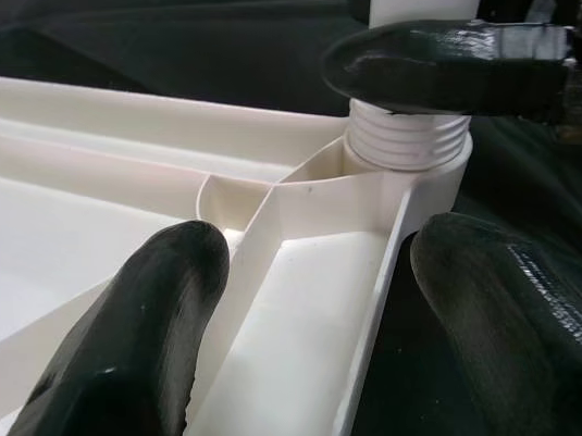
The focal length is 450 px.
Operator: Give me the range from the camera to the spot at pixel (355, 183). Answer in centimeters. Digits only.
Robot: 18.4
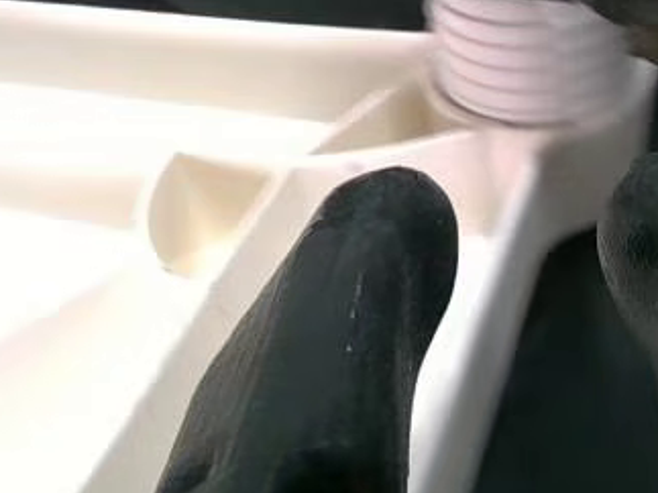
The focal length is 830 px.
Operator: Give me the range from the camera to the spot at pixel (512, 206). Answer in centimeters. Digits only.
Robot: 17.2
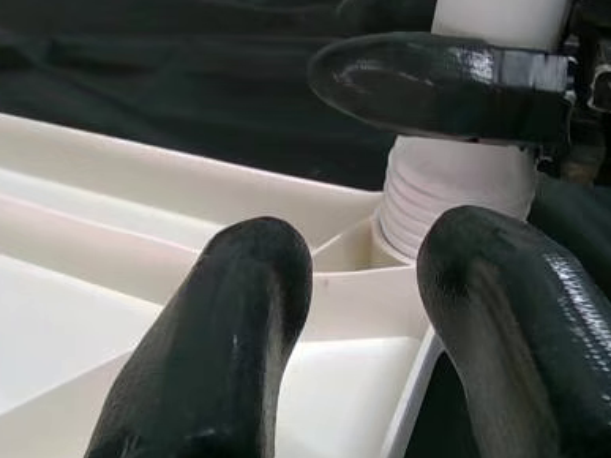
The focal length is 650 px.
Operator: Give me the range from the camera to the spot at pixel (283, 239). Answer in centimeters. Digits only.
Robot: 9.3
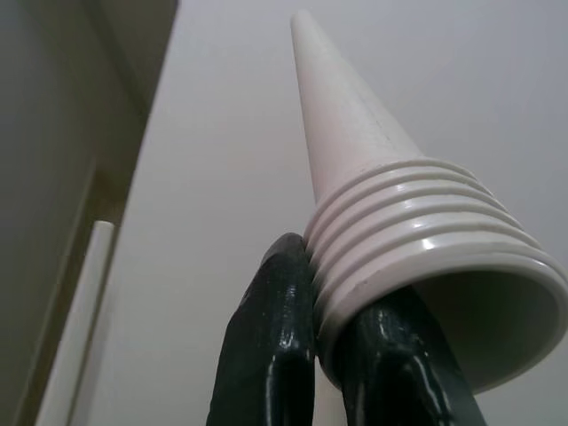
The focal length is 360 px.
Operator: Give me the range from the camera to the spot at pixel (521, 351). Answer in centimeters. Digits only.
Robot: 7.3
